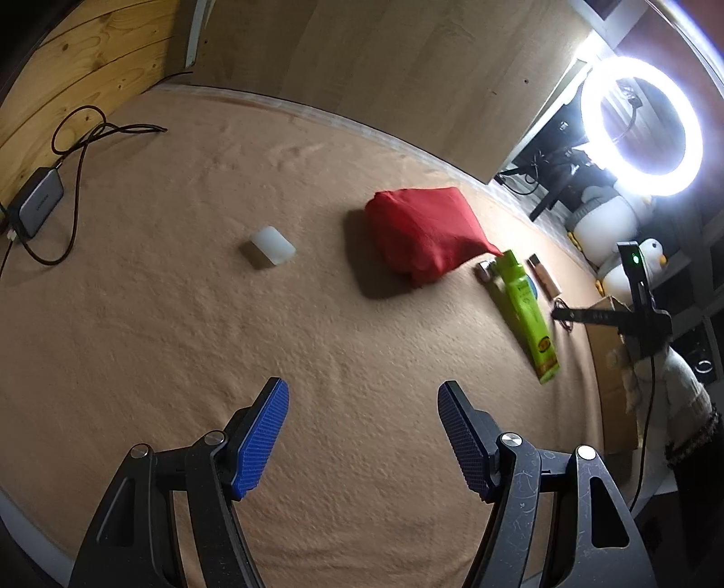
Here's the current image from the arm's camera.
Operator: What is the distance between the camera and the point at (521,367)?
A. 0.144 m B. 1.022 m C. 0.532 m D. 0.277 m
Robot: D. 0.277 m
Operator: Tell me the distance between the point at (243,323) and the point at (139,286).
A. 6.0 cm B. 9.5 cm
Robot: B. 9.5 cm
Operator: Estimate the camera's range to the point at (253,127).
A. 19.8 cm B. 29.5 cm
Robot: B. 29.5 cm
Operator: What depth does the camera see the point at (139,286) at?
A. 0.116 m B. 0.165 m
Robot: B. 0.165 m
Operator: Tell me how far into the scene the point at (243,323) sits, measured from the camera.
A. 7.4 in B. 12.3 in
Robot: A. 7.4 in
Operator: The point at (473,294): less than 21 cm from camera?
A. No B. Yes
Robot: A. No
